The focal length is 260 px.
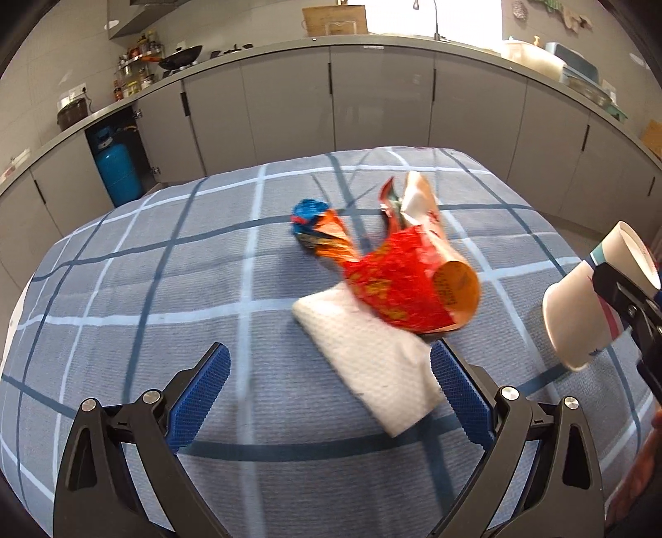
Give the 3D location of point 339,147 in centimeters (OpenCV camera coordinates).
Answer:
(5.5, -57.4, 108.7)

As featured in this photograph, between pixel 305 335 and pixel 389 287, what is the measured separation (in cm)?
6.5

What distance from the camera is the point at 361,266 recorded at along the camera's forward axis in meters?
0.160

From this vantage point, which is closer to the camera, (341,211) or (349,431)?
(349,431)

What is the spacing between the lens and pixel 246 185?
31.7cm

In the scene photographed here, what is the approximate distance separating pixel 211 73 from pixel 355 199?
123.8 centimetres

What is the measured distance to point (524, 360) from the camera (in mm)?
138

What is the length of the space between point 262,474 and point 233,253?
0.185 meters

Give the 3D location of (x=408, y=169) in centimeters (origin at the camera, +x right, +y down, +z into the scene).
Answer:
(11.5, -14.5, 33.1)

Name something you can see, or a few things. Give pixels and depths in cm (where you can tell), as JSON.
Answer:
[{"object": "blue-orange wrapper", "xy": [319, 228], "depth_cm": 19.7}, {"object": "orange snack bag", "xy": [439, 265], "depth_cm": 13.2}, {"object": "cup", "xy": [588, 306]}, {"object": "white paper towel", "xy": [372, 364], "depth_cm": 13.7}, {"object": "blue gas cylinder", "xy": [114, 170]}, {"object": "red crumpled wrapper", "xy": [393, 286], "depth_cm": 13.8}]

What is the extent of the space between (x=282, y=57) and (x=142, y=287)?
1.111 m

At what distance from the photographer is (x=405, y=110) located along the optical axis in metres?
0.881

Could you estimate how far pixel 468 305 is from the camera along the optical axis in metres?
0.153

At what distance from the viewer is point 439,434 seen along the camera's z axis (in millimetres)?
116

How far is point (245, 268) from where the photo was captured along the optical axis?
21.1cm

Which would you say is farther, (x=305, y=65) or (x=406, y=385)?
(x=305, y=65)

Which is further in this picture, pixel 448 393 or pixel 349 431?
pixel 349 431

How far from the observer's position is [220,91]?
95.3 cm
